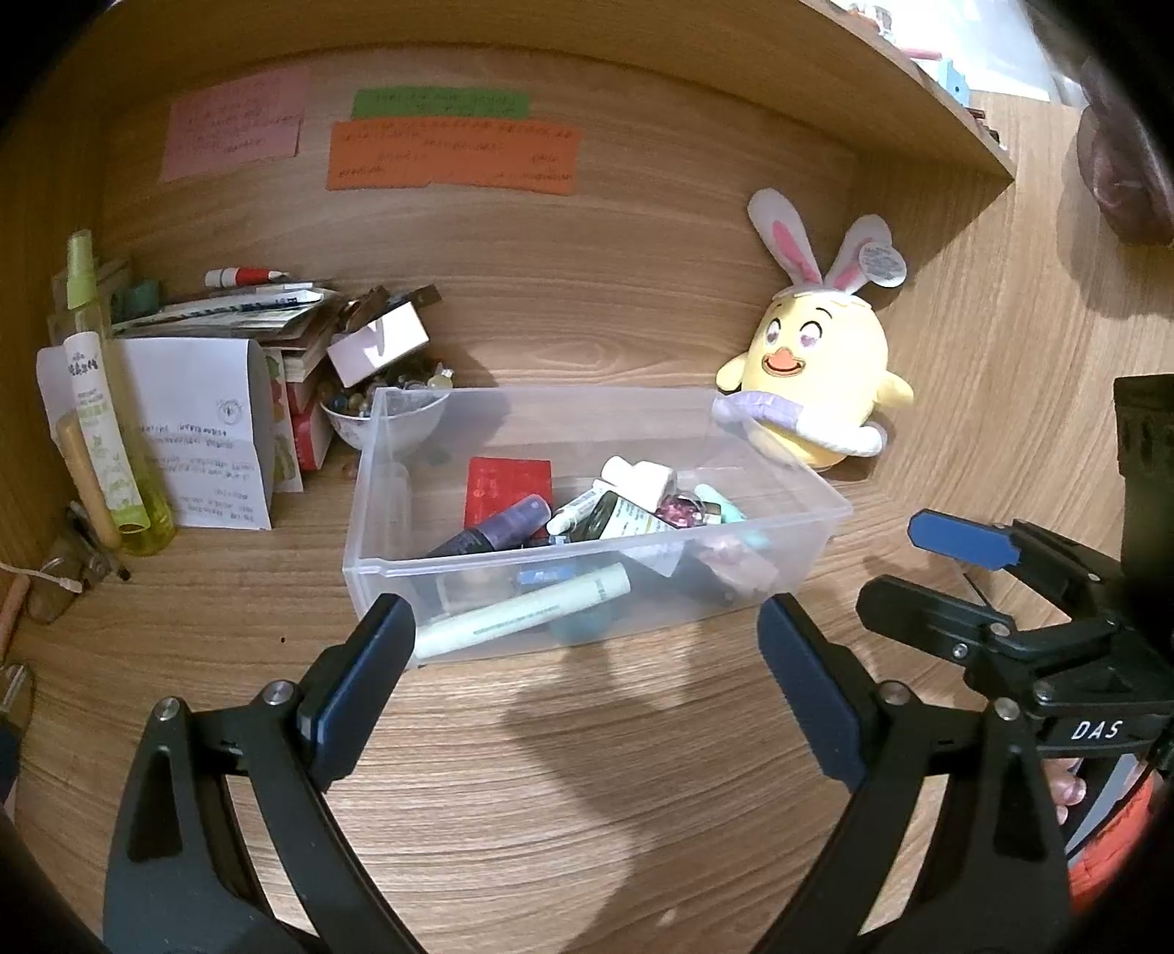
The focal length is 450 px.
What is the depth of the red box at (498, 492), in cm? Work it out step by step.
Real size ≈ 5.4 cm
Edges: (467, 492), (552, 492)
Apparent size = 552 - 467 = 85 px
Depth = focal length × real size / apparent size = 450 × 5.4 / 85 = 28.6 cm
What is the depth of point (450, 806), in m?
0.139
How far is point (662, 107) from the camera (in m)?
0.301
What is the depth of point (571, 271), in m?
0.375
